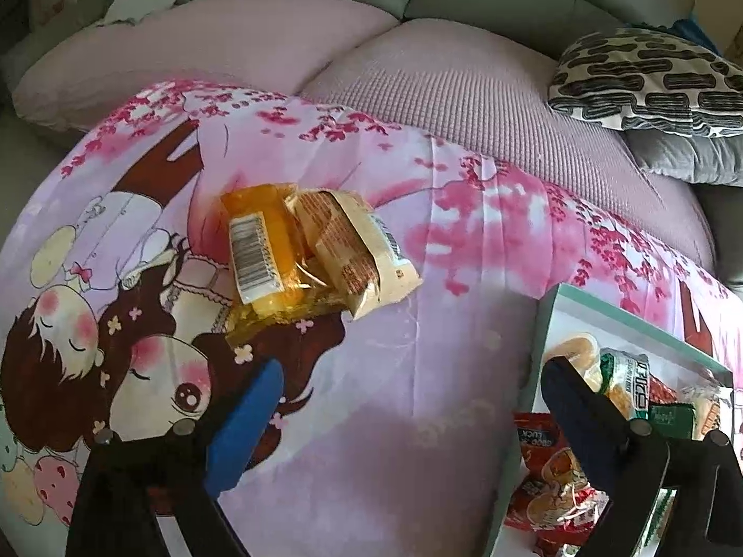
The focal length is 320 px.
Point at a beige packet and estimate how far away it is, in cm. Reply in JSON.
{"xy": [363, 259], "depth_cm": 18.0}
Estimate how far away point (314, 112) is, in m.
0.30
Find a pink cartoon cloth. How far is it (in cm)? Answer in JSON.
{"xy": [372, 480], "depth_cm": 15.4}
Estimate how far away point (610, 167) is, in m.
0.37
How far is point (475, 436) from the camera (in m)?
0.18
